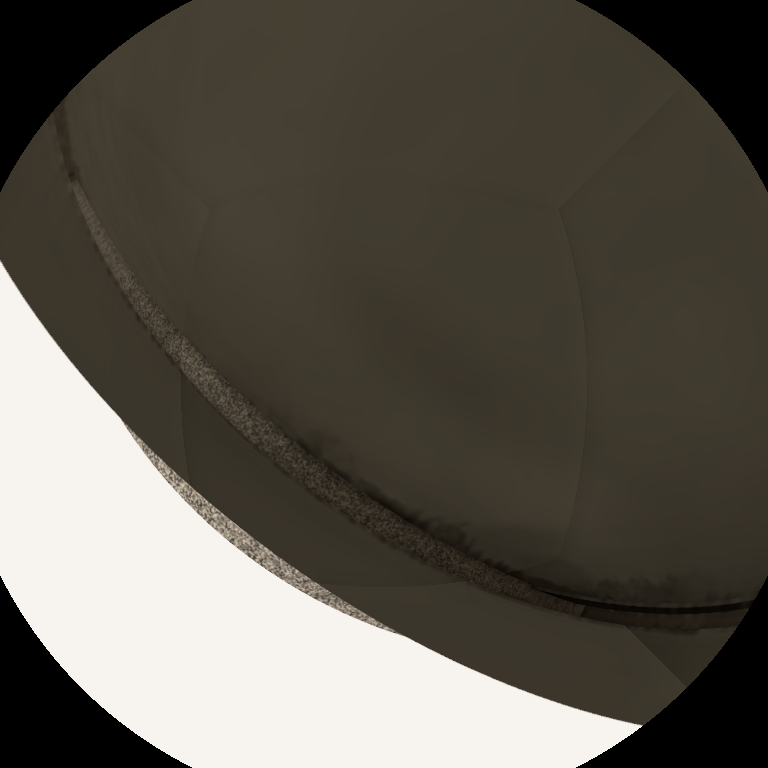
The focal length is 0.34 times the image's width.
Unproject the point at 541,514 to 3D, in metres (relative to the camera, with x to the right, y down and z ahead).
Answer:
(0.207, 0.171, 0.266)

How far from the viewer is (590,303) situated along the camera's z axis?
8.6cm

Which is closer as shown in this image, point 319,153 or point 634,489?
point 319,153

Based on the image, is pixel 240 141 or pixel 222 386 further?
pixel 222 386

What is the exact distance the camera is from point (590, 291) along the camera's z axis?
0.269ft

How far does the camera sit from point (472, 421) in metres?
0.206

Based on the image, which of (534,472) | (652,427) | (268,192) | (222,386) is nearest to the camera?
(652,427)

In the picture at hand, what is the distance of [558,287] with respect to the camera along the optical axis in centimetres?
9.1

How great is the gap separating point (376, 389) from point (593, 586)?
1.013 metres

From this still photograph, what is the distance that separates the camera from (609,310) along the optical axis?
8.1cm

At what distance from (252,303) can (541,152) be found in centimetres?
30.9

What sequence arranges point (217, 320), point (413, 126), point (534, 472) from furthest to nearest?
point (217, 320), point (534, 472), point (413, 126)

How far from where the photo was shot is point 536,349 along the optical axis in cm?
12.2

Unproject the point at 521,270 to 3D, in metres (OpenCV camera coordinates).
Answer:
(0.062, -0.051, 0.097)

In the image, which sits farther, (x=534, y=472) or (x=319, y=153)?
(x=534, y=472)

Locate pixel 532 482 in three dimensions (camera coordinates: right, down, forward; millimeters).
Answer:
(152, 101, 222)

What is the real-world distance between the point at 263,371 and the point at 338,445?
0.229 m

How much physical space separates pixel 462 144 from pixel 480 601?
169 mm

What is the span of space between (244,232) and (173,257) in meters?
0.326

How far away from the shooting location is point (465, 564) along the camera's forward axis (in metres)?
1.022

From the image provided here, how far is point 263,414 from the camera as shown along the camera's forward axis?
0.989 m

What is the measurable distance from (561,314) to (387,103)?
0.409 ft

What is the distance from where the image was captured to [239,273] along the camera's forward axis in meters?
0.238
